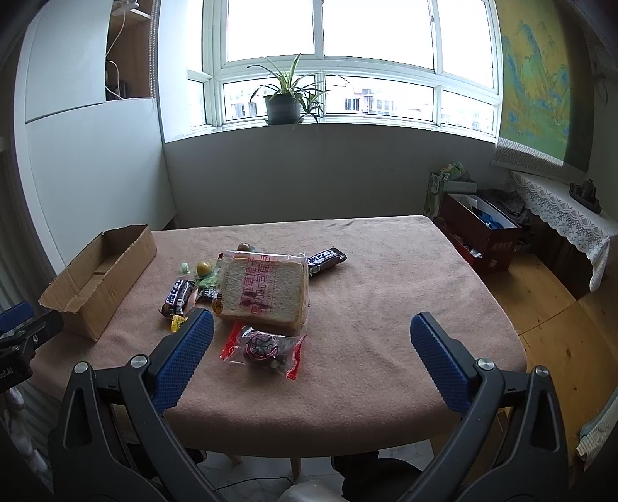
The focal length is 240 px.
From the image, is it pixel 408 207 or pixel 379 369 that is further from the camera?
pixel 408 207

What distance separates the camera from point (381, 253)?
40.3cm

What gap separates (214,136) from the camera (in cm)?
78.3

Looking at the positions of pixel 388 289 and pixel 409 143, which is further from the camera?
pixel 409 143

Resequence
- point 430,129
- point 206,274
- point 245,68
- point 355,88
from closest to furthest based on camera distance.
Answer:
point 206,274, point 430,129, point 245,68, point 355,88

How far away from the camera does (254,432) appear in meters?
0.17

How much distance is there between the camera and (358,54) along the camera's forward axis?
4.007 feet

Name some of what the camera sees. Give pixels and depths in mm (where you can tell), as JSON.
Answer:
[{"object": "box", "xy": [97, 278]}, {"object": "red-edged packet", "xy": [263, 350], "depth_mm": 219}, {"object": "bread", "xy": [263, 294], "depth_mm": 269}]

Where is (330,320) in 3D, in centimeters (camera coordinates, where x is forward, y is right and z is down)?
(28.3, 2.5, 9.5)

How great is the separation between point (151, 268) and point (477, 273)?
3.025 ft

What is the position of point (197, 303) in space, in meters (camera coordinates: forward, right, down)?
(0.307, -0.162, 0.086)

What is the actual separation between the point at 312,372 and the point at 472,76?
2.22m

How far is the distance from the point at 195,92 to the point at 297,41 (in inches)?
29.25

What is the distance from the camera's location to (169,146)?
0.78m

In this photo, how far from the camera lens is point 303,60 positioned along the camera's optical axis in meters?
1.20

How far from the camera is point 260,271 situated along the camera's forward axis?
0.28 m

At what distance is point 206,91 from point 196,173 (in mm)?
846

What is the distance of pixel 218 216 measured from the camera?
947 mm
